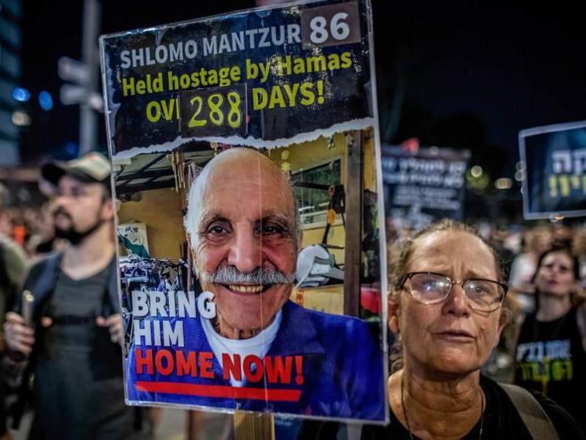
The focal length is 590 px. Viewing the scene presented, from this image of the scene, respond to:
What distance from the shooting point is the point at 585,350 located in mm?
3136

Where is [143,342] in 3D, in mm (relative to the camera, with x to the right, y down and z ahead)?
(-458, 375, 1776)

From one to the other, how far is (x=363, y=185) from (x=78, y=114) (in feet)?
77.4

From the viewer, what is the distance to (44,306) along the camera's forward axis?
2.79 metres

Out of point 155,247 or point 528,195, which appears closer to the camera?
point 155,247

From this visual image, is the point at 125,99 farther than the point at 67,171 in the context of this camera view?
No

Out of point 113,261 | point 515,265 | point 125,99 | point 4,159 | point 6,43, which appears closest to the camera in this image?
point 125,99

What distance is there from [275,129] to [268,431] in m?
0.88

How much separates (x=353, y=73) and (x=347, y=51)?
0.19ft

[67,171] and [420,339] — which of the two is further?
[67,171]

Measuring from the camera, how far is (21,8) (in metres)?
5.42

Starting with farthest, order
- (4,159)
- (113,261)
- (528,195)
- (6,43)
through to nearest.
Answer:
(6,43), (4,159), (528,195), (113,261)

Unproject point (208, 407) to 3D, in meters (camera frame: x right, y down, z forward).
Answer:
(-0.24, 0.54, 1.70)

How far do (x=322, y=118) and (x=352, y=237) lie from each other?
0.33 meters

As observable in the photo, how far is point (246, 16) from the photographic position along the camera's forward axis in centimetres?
165

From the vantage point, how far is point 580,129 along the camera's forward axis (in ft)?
11.3

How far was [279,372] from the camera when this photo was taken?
1651 millimetres

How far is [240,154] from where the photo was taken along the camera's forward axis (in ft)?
5.39

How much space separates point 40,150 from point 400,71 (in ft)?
80.7

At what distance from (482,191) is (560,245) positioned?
13616 millimetres

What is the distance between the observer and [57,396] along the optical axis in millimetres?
2765

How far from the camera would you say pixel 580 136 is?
3.47 metres

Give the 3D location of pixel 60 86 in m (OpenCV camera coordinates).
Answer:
(-5.52, -3.17, 13.67)
